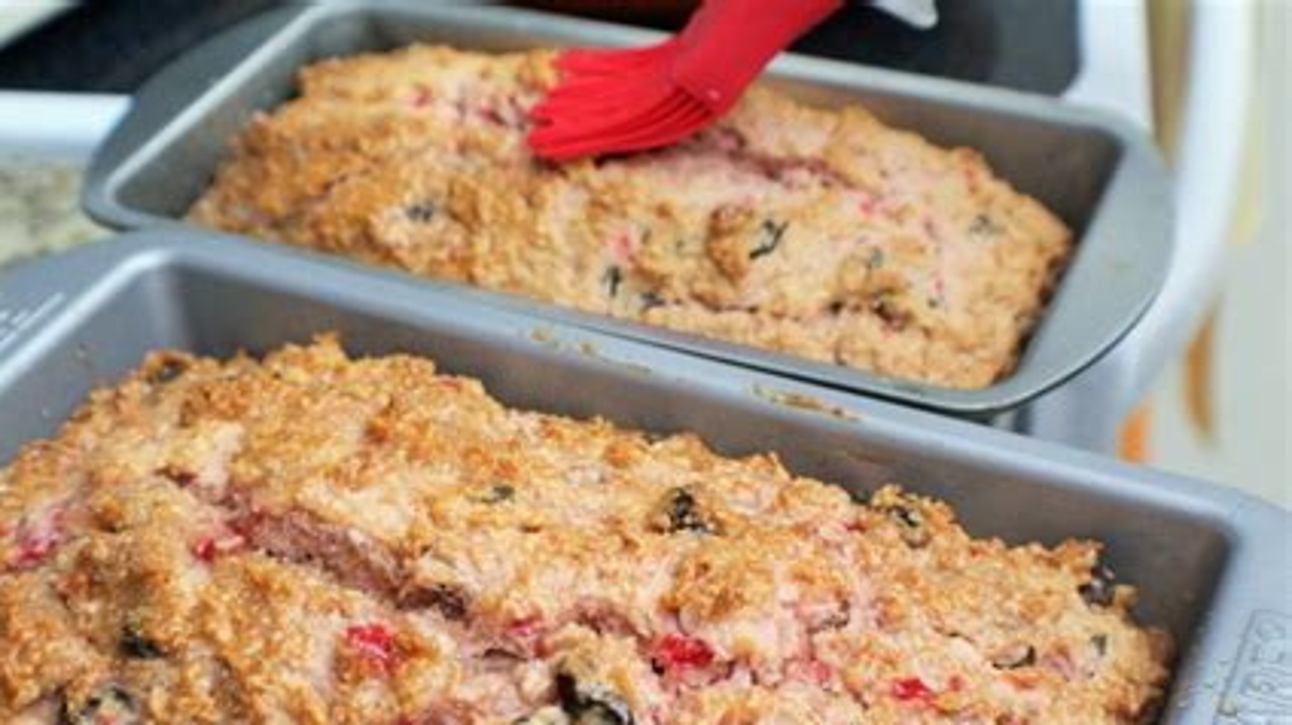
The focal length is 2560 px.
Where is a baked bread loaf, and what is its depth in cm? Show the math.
Location: (659, 217)
Edge pixels: (239, 144), (1055, 278)
Span in the image = sqrt((1055 - 239)^2 + (278 - 144)^2) = 827 px
True span: about 20.5 cm
Depth = focal length * true span / span in the image = 2560 * 20.5 / 827 = 63.5 cm
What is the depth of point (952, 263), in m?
0.625
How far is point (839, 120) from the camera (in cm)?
65.5
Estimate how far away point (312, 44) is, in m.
0.715
